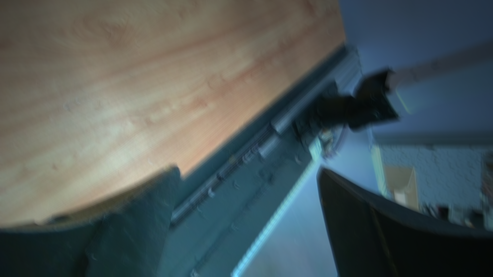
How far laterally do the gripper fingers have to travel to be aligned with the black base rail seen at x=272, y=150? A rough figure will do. 4 centimeters to the right.
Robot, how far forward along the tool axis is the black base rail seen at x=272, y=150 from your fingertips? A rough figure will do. 17 centimeters.
